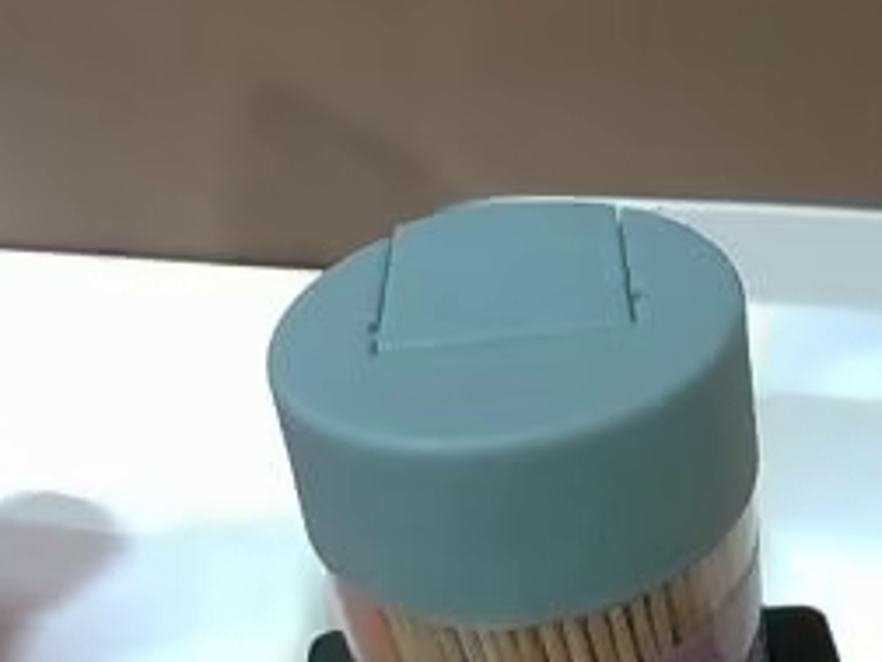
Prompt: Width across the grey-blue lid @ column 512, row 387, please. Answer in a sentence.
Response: The grey-blue lid @ column 512, row 387 has a width of 42 millimeters.

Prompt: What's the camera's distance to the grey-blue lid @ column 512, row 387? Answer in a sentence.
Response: In camera coordinates, the grey-blue lid @ column 512, row 387 has a depth of 118 millimeters.

